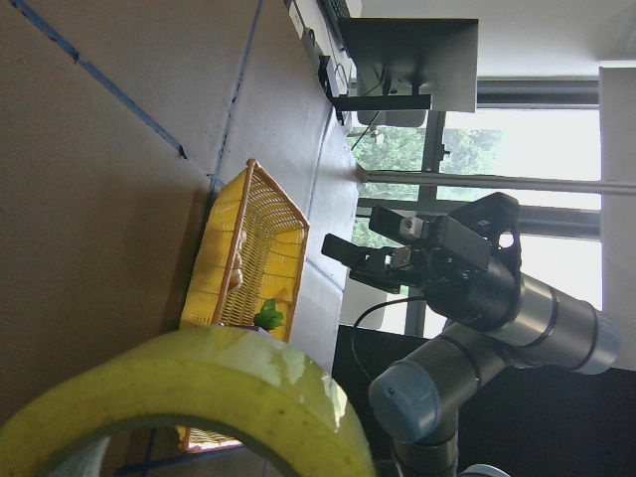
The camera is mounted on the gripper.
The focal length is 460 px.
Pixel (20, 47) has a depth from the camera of 390 mm.
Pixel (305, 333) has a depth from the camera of 1141 mm.
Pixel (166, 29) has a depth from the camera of 564 mm.
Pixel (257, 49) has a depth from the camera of 787 mm.
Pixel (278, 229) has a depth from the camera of 889 mm.
